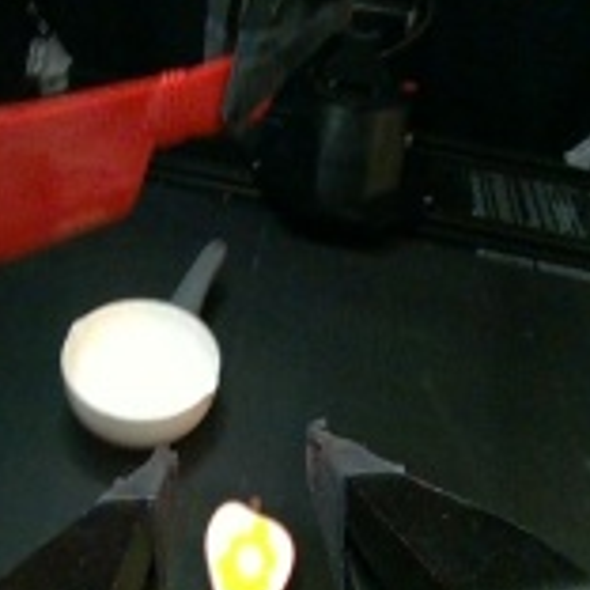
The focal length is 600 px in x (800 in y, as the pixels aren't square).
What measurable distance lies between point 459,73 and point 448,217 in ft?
0.929

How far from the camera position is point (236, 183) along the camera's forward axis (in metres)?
0.816

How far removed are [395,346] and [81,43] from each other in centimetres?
74.8

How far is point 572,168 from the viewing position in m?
0.979

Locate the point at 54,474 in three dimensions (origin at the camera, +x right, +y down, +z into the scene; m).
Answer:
(-0.177, 0.099, 0.414)

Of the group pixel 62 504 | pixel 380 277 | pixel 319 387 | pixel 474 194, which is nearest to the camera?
pixel 62 504

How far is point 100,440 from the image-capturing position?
0.444m

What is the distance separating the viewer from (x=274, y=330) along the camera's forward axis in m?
0.590

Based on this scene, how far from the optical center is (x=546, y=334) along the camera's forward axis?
2.172 ft

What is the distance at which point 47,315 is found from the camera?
1.811 feet

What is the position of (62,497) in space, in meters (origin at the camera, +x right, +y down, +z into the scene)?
(-0.166, 0.108, 0.400)

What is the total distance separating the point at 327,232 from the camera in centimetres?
76.2

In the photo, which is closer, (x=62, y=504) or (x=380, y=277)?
(x=62, y=504)

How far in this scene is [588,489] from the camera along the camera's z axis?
49.9 centimetres

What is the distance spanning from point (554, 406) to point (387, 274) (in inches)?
8.36

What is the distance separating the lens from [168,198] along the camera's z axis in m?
0.771

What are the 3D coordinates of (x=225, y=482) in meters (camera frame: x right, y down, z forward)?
(-0.053, 0.106, 0.438)

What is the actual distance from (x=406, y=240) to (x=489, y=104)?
34.1 cm

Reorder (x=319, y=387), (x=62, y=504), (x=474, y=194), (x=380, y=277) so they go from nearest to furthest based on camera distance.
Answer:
(x=62, y=504) → (x=319, y=387) → (x=380, y=277) → (x=474, y=194)

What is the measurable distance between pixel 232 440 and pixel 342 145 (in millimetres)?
400

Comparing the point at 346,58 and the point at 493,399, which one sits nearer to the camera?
the point at 493,399

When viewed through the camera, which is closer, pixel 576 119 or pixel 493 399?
pixel 493 399

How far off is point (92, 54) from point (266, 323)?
0.657 m
